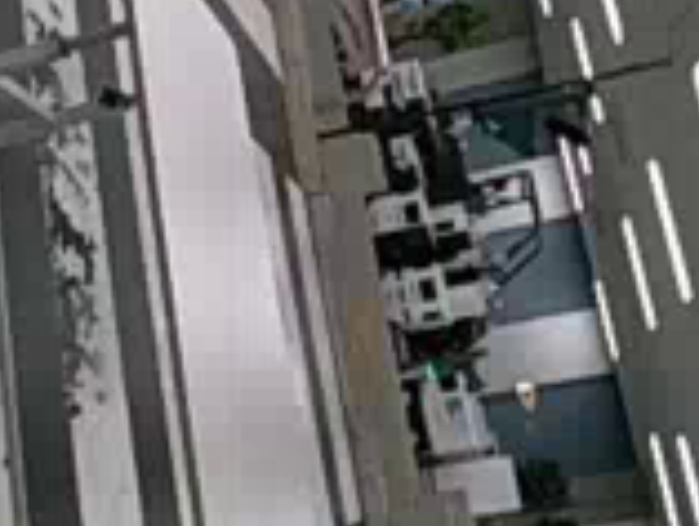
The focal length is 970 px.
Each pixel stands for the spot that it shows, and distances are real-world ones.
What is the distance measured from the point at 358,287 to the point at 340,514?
6.249ft

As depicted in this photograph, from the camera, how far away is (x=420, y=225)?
8967 mm

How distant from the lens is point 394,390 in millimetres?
7279

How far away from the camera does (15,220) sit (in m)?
2.367

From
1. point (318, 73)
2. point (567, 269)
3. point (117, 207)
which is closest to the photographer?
point (117, 207)

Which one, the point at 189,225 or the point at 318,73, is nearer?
the point at 189,225

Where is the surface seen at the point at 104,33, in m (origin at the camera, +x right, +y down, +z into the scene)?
(-0.400, -0.375, 1.535)

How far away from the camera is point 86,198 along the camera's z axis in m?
2.886

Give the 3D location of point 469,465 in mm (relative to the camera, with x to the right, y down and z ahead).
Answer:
(1094, 1914, 9418)

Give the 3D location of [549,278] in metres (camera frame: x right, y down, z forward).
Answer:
(1.870, 0.147, 9.667)

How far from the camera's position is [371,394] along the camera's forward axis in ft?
23.110

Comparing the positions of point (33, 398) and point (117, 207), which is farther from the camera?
point (117, 207)

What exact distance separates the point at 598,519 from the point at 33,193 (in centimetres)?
840.3

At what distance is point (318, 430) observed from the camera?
553.3cm

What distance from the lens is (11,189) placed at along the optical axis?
238.1 centimetres

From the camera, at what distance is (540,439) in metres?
9.797

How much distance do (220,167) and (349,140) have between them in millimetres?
5298

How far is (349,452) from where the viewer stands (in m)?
6.322

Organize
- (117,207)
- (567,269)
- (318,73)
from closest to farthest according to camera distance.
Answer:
1. (117,207)
2. (318,73)
3. (567,269)

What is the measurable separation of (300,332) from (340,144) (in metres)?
1.754

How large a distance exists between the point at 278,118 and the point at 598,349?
15.548 ft

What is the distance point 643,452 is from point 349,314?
13.570 ft
